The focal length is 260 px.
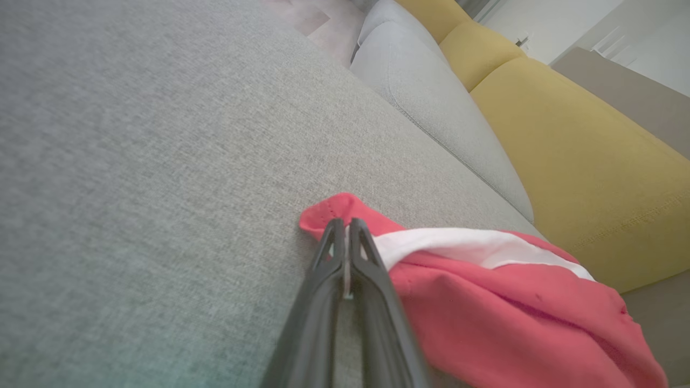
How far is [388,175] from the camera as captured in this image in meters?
0.193

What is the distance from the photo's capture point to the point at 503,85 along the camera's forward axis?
1219mm

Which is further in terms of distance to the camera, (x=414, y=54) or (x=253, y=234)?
(x=414, y=54)

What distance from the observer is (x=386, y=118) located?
269 mm

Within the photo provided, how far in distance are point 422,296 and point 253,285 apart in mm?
66

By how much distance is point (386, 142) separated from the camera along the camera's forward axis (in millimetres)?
225

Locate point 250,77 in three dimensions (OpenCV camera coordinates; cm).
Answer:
(-5.8, -7.9, 16.0)

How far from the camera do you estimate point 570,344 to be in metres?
0.104

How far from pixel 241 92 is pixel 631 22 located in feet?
6.950

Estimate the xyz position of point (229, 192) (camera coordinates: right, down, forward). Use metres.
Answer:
(-0.048, -0.006, 0.109)

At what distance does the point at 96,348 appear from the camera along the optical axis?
65mm

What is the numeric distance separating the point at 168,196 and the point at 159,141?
0.084 feet

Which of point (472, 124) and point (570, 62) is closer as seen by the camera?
point (472, 124)

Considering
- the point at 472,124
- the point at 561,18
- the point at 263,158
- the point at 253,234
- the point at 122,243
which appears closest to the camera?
the point at 122,243

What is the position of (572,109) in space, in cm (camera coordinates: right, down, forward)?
(74.8, -32.0, 84.0)

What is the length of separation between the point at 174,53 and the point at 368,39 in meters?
1.291

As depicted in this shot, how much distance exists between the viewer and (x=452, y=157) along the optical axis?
356mm

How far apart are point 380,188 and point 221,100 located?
0.348 ft

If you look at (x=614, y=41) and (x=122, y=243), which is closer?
(x=122, y=243)

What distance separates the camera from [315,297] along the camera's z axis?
6.9 cm

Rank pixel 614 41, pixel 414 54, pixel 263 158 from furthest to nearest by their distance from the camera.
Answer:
pixel 614 41 > pixel 414 54 > pixel 263 158

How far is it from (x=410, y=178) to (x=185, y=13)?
0.191 metres

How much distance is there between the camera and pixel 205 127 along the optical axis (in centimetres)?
11.9
